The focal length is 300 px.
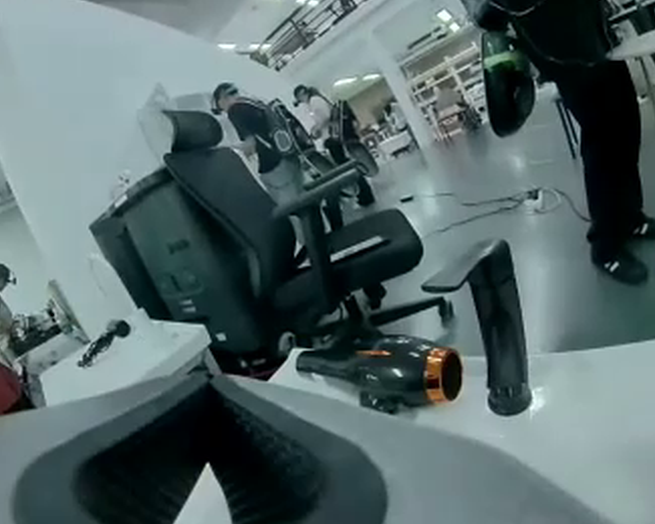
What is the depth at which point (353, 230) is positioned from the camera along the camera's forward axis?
1156 millimetres

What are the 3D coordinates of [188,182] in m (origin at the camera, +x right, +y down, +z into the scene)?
(-0.411, -0.244, 0.836)

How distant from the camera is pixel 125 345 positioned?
2.935 feet

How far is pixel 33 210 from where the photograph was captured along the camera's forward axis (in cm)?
94.9

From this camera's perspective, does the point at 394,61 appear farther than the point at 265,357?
Yes

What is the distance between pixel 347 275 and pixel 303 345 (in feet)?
2.064

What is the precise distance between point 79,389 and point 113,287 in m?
0.616

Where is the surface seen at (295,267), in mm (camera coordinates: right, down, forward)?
(-117, 19, 1150)

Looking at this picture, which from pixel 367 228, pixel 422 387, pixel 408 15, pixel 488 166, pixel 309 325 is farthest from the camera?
pixel 408 15

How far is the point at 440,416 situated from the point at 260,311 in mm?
1013

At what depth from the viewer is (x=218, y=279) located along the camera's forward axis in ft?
3.837

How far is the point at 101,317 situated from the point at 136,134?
164.0 centimetres

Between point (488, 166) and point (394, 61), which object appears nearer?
point (488, 166)

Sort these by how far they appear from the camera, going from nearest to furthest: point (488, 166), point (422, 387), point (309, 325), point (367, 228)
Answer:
point (422, 387) → point (367, 228) → point (309, 325) → point (488, 166)

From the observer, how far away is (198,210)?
1118 millimetres

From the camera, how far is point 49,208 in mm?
1001

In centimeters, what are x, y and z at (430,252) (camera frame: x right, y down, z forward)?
(61.8, -4.8, 192.7)

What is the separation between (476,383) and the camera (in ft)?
1.165

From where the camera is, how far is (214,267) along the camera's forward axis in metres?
1.157

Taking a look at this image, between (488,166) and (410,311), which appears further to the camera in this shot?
(488,166)

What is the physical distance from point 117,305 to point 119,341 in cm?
27.2

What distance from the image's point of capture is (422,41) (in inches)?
175.61

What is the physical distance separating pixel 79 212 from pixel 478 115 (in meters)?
5.192
